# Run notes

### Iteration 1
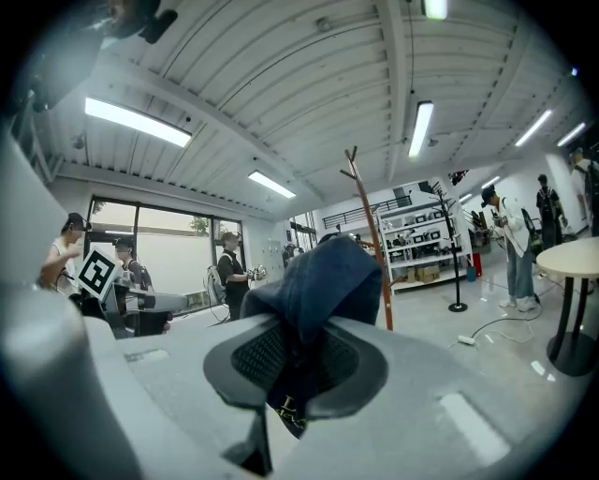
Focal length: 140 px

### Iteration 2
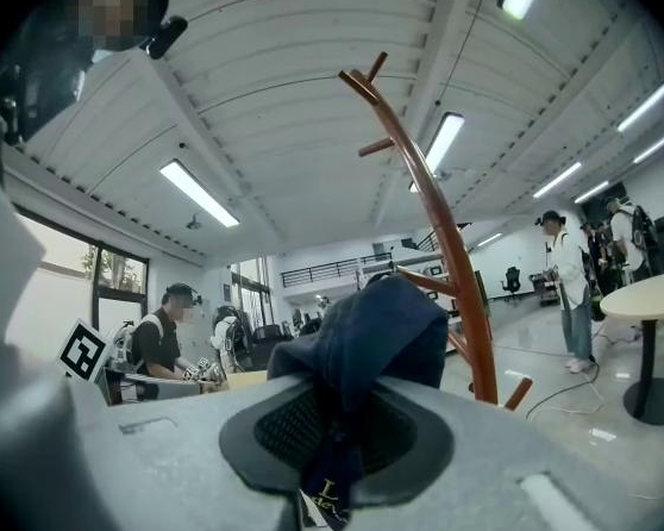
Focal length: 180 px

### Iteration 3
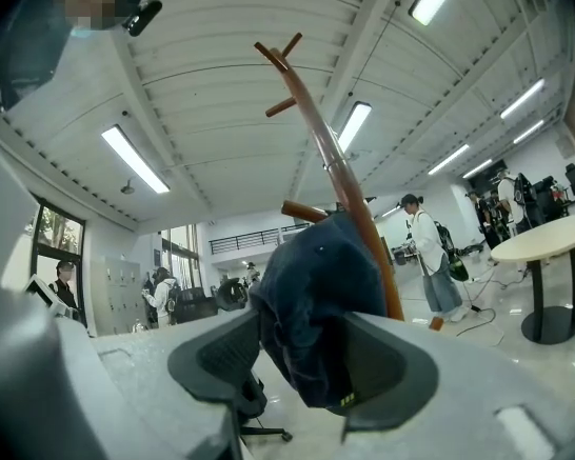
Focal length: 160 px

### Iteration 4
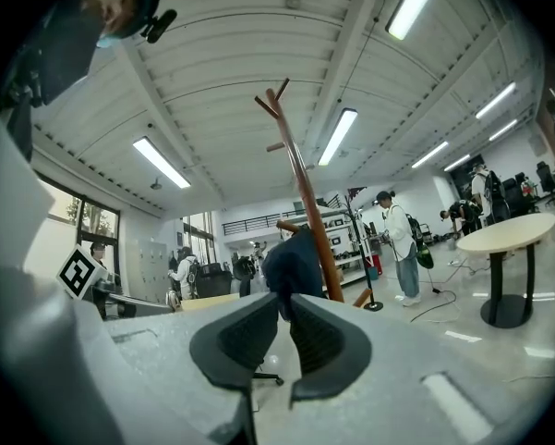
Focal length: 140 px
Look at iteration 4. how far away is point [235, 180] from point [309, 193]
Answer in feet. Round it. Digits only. 10
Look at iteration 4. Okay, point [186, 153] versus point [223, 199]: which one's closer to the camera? point [186, 153]
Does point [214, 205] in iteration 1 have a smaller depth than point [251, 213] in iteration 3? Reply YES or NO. YES
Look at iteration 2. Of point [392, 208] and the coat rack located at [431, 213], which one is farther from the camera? point [392, 208]
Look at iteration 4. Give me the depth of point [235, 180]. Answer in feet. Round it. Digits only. 10
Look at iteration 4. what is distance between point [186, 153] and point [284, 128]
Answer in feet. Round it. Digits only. 7
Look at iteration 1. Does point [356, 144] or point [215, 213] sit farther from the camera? point [215, 213]
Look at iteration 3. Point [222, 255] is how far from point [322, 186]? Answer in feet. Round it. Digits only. 14
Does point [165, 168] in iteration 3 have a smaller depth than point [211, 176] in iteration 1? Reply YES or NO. YES
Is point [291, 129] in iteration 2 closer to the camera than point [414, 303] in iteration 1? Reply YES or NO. YES
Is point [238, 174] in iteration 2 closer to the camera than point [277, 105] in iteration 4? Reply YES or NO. NO
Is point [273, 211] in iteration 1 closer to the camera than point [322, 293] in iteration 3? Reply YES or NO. NO
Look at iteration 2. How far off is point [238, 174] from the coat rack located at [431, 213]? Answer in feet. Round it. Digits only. 8
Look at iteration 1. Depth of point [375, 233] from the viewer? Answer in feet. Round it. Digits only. 2
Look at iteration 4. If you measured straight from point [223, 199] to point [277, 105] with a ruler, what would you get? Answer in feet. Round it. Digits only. 11
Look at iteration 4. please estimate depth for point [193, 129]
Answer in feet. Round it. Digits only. 5
